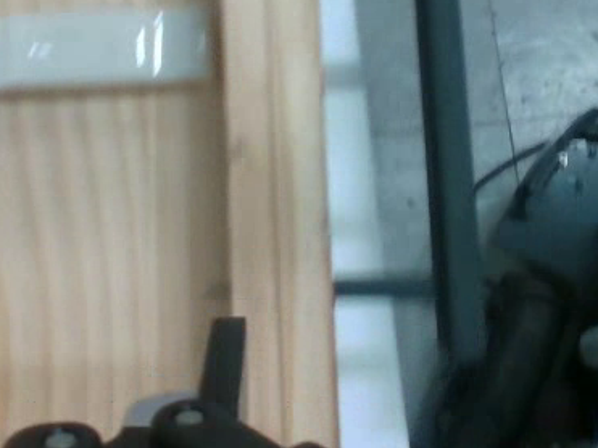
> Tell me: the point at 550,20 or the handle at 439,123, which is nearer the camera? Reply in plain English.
It's the handle at 439,123.
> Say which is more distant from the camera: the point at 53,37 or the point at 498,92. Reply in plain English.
The point at 498,92 is the farther one.
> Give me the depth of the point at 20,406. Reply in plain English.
Looks like 392 mm.
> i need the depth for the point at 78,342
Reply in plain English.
It's roughly 396 mm from the lens.
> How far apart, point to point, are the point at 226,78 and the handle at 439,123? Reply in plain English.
Around 86 mm, point to point.
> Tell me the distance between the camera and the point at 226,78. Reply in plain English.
The camera is 317 mm from the point at 226,78.
